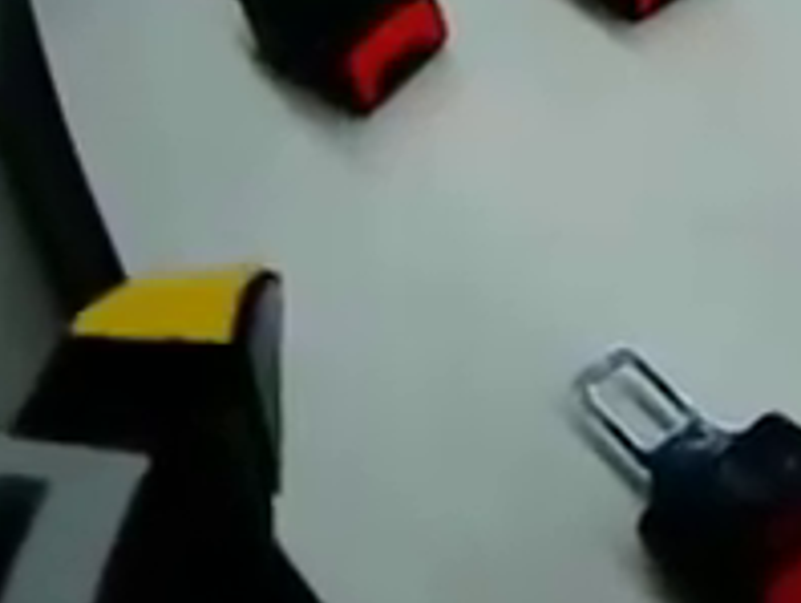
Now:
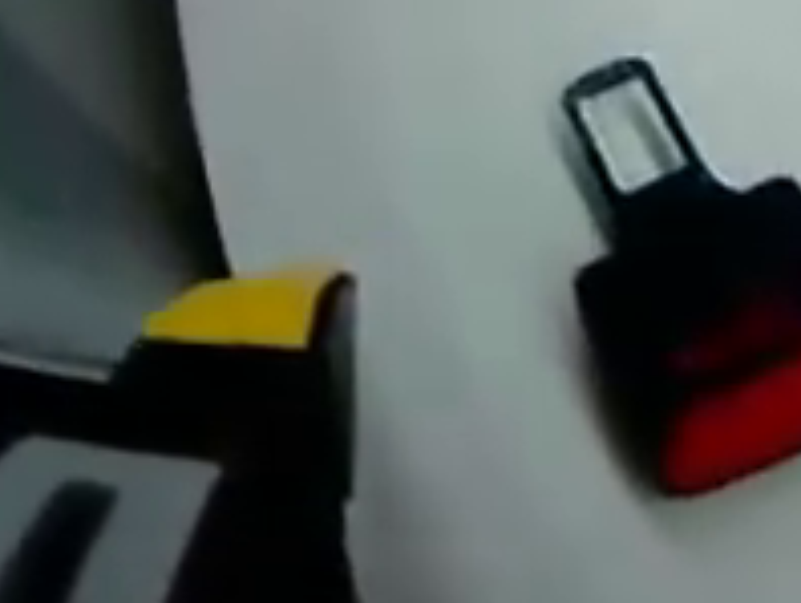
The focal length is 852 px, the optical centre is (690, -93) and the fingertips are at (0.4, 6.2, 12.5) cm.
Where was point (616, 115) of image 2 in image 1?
[619, 395]
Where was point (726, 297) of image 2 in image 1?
[760, 502]
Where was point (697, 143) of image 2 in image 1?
[691, 403]
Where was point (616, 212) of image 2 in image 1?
[646, 467]
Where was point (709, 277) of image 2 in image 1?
[740, 492]
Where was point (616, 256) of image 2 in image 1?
[657, 500]
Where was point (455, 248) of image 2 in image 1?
[510, 530]
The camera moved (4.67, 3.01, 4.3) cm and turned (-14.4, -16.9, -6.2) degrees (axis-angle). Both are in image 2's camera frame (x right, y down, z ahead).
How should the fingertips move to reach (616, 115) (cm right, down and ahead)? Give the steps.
Same point in image 1: (619, 395)
Lens distortion: too large to triangulate
Depth: about 18.4 cm
Right of the camera = (x - centre x) * depth / focal length = (616 - 690) * 18.4 / 852 = -1.6 cm
Down from the camera = (y - centre y) * depth / focal length = (115 - (-93)) * 18.4 / 852 = 4.5 cm
From the fingertips = (right, down, depth) - fingertips = (-1.6, 4.5, 18.4) - (0.4, 6.2, 12.5) = (-2.0, -1.7, 5.9) cm
Between the fingers? no
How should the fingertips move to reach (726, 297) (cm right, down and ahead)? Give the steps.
Same point in image 1: (760, 502)
Lens distortion: large, but it has little effect on this depth
Corrected for the turn = (760, 502) rotated by (14.4, 16.9, 6.2) degrees = (950, 264)
Disparity in x = 950 - 726 = 224 px
Pixels from centre = 950 - 690 = 260 px
Depth = (focal length * move right - pixels from centre * move ahead) / disparity = (852 * 4.67 - 260 * 4.3) / 224 = (3978.84 - 1118) / 224 = 2860.84 / 224 = 12.8 cm
Right of the camera: about 0.6 cm
Down from the camera: about 6.3 cm
From the fingertips = (right, down, depth) - fingertips = (0.6, 6.3, 12.8) - (0.4, 6.2, 12.5) = (0.2, 0.1, 0.3) cm
Between the fingers? yes
